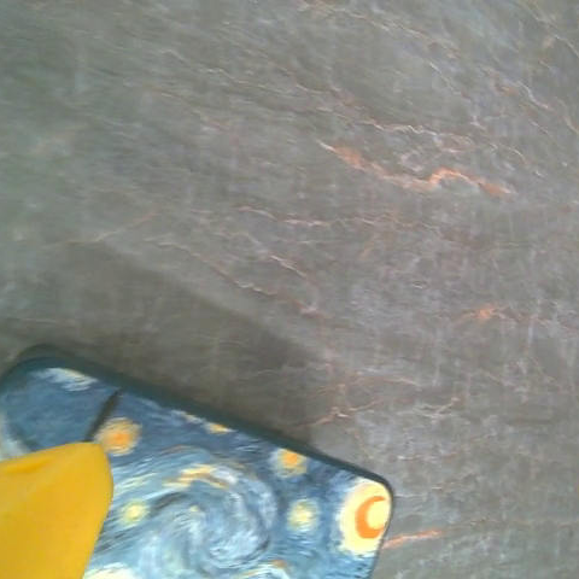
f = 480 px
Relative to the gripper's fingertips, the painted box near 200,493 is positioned 5cm to the left, 7cm down and 6cm forward.
